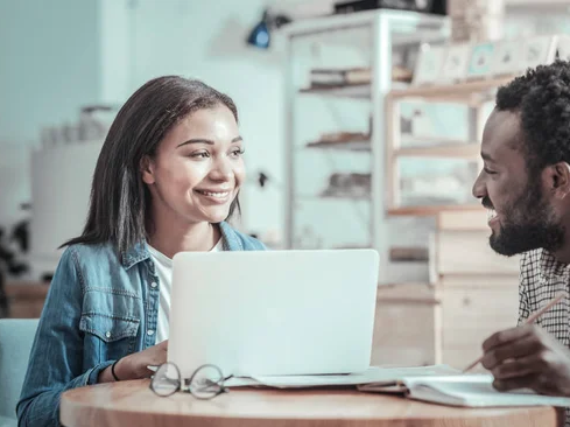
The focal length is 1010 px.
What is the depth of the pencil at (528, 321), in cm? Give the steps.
Edge pixels: (465, 373), (564, 292)
Physical span across the view ≈ 17.8 cm
Span in the image = √((564 − 465)² + (373 − 292)²) = 128 px
Depth = focal length × physical span ÷ span in the image = 1010 × 17.8 ÷ 128 = 140.5 cm
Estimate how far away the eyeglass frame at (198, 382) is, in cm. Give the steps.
Edge pixels: (153, 371), (233, 376)
Physical span across the view ≈ 11.4 cm
Span in the image = √((233 − 153)² + (376 − 371)²) = 80 px
Depth = focal length × physical span ÷ span in the image = 1010 × 11.4 ÷ 80 = 143.9 cm
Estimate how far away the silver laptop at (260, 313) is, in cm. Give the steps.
Edge pixels: (170, 314), (374, 312)
Physical span across the view ≈ 30.0 cm
Span in the image = √((374 − 170)² + (314 − 312)²) = 204 px
Depth = focal length × physical span ÷ span in the image = 1010 × 30.0 ÷ 204 = 148.5 cm
